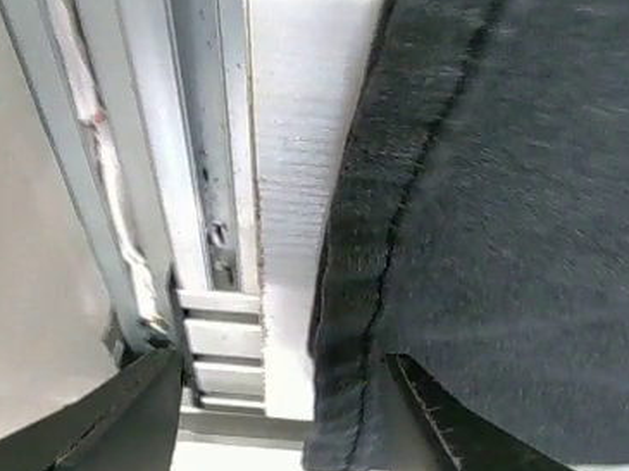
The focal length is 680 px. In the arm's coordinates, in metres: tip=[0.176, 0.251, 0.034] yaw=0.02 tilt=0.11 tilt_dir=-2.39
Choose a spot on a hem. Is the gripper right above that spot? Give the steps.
Hem: pixel (361, 337)
Going straight down, the gripper lands at: (296, 275)
Gap right in the image ≈ 0.016 m
Gap up in the image ≈ 0.002 m
Image right, in the arm's axes = (cos(yaw), sin(yaw)) = (cos(0.02), sin(0.02)) = (1.000, 0.020)
Image up, in the arm's axes = (-sin(yaw), cos(yaw)) = (-0.020, 1.000)
Move = gap right × image right + gap up × image up = 0.016 × (1.000, 0.020) + 0.002 × (-0.020, 1.000) = (0.016, 0.002) m
Target = tip + move = (0.176, 0.251) + (0.016, 0.002) = (0.192, 0.253) m
Length of the move = √(0.016² + 0.002²) = 0.016 m
Lined up (within 0.02 m)? 0.016 < 0.02, so yes
